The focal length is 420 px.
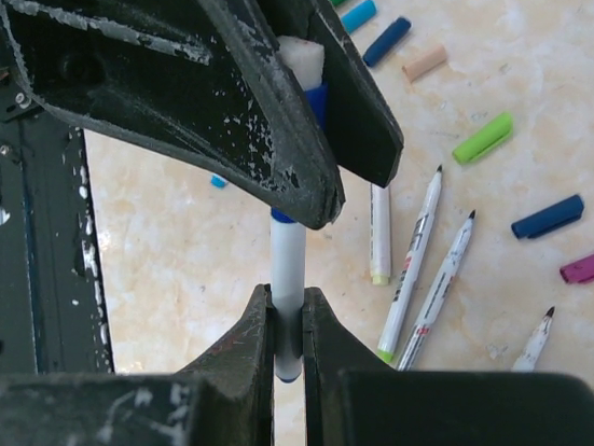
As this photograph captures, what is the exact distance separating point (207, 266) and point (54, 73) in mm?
229

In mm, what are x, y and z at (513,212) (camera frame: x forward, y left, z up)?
(265, -138, 7)

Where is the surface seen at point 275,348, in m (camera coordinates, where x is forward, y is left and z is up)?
(0.090, 0.005, -0.027)

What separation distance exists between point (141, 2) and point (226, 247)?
24.2 centimetres

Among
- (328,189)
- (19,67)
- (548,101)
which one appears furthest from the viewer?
(548,101)

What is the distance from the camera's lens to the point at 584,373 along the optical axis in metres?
0.23

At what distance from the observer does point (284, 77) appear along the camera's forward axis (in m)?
0.07

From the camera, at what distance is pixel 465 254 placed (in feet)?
0.88

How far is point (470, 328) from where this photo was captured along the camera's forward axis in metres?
0.26

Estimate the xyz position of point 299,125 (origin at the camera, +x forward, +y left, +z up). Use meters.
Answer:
(0.074, 0.000, 0.017)

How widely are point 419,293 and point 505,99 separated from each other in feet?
0.47

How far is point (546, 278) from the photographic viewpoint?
25.0 cm

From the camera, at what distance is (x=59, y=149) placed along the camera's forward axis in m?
0.39

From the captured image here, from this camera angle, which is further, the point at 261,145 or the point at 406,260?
the point at 406,260

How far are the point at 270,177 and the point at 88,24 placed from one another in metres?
0.05

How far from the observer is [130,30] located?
0.284 feet

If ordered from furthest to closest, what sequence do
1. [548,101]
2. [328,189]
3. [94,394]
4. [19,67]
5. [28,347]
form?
[28,347] > [548,101] > [19,67] > [328,189] > [94,394]

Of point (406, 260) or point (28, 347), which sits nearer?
point (406, 260)

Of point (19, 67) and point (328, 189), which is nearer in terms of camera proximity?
point (328, 189)

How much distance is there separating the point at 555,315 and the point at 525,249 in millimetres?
42

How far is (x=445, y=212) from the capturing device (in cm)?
27.7

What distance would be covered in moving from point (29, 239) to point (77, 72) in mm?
326

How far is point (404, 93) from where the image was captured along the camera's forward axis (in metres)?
0.31
